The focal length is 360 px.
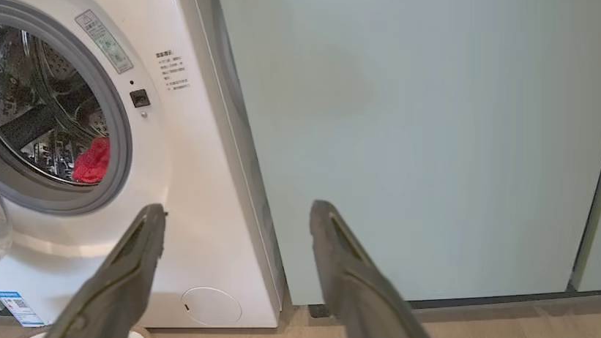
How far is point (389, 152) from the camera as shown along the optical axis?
471 mm

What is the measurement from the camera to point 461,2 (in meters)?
0.384

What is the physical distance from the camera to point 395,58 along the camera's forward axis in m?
0.411

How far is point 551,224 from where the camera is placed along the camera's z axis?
535 millimetres

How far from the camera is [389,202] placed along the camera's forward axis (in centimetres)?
51.1

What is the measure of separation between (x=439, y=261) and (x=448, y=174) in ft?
0.496

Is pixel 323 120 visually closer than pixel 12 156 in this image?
Yes

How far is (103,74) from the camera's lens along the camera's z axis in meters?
0.420

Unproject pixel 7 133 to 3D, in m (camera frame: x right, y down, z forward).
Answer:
(-0.549, -0.065, 0.584)

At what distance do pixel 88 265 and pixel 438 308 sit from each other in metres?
0.623

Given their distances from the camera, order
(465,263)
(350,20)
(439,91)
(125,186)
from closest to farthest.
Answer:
(350,20), (439,91), (125,186), (465,263)

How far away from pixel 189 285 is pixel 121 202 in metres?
0.188

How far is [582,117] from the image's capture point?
0.455m

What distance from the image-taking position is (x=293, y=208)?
1.687 feet

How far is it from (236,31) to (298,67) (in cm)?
8.1

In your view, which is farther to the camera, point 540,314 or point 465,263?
point 540,314

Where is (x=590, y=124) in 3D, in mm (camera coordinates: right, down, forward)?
(327, -52, 460)

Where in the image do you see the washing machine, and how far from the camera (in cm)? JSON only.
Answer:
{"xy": [176, 133], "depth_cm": 44.3}
